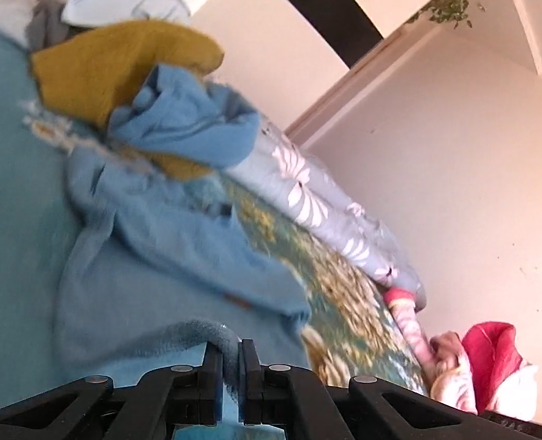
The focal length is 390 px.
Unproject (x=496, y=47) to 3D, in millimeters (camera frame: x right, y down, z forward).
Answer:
(1957, -1515, 2721)

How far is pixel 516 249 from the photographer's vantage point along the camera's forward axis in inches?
81.46

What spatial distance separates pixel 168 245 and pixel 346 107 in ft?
12.111

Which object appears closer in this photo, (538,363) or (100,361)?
(100,361)

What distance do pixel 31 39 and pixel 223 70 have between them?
1531mm

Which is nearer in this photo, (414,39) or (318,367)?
(318,367)

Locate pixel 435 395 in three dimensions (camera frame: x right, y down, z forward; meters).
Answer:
(0.388, 0.389, 0.776)

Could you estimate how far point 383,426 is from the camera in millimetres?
73

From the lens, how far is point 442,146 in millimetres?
2799

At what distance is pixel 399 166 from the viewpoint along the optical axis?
301.2cm

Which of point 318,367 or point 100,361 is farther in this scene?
point 318,367

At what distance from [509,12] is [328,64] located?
1.556 m

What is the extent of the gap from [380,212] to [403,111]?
1.024 m

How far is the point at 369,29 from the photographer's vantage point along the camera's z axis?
2.001 metres

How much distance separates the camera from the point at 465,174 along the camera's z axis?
2559 mm

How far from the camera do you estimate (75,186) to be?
0.344 meters

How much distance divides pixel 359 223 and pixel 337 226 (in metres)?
0.246

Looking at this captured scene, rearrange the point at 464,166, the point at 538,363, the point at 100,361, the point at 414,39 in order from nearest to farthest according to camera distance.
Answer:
the point at 100,361, the point at 538,363, the point at 464,166, the point at 414,39

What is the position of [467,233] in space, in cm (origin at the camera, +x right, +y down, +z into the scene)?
(130.9, 5.9, 235.8)

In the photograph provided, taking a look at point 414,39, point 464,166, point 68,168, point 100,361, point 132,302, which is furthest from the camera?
point 414,39

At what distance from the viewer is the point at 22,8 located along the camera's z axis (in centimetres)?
46.7

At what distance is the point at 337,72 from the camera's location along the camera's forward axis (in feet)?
6.972

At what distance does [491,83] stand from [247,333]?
10.444ft
